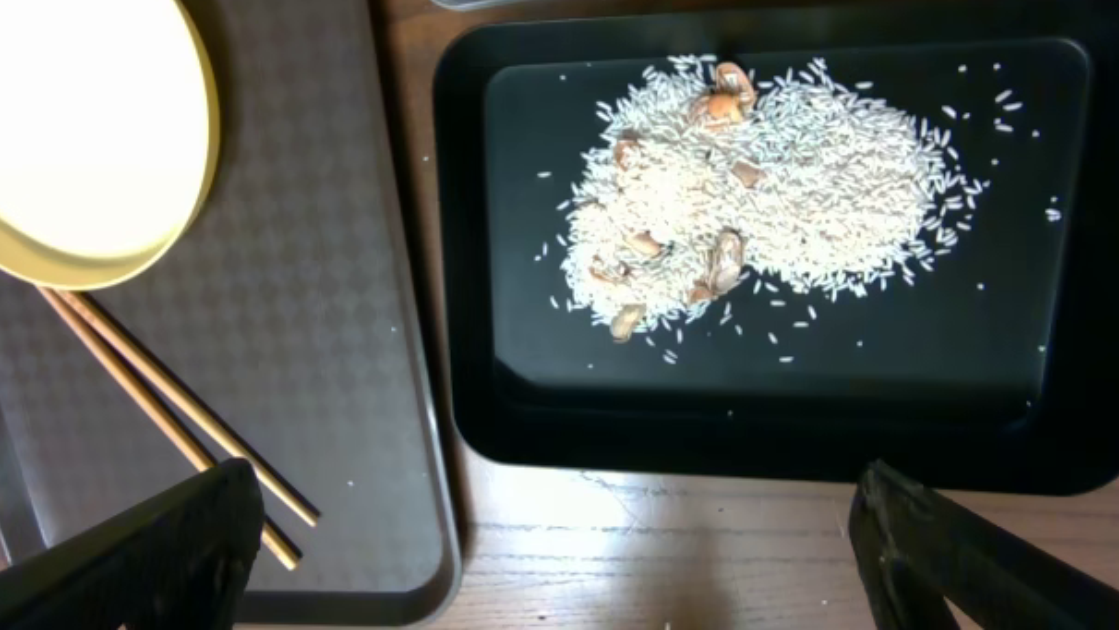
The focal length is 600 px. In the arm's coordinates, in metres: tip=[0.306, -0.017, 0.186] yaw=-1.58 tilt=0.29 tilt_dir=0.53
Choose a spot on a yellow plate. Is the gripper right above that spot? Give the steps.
Yellow plate: at (87, 76)
Going straight down, the gripper lands at: (612, 295)
Gap right in the picture ≈ -0.269 m
Gap up in the picture ≈ 0.105 m
Picture right, in the arm's axes = (cos(yaw), sin(yaw)) = (cos(-1.58), sin(-1.58)) = (-0.009, -1.000)
Picture up, in the arm's axes = (-sin(yaw), cos(yaw)) = (1.000, -0.009)
Move = gap right × picture right + gap up × picture up = -0.269 × (-0.009, -1.000) + 0.105 × (1.000, -0.009) = (0.107, 0.268) m
Goal = tip + move = (0.306, -0.017) + (0.107, 0.268) = (0.413, 0.251) m
Length of the move = √(0.107² + 0.268²) = 0.289 m
Lined up (within 0.02 m)? 0.289 ≥ 0.02, so no
